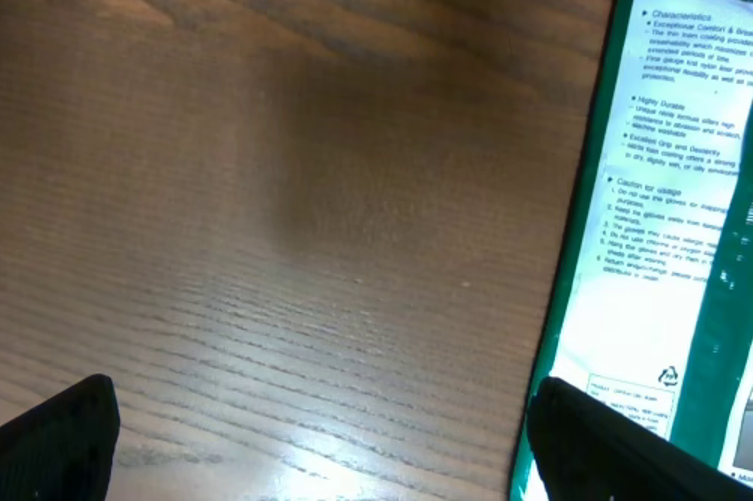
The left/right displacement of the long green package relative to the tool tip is 139 millimetres to the right.
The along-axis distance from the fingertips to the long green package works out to 83 millimetres.
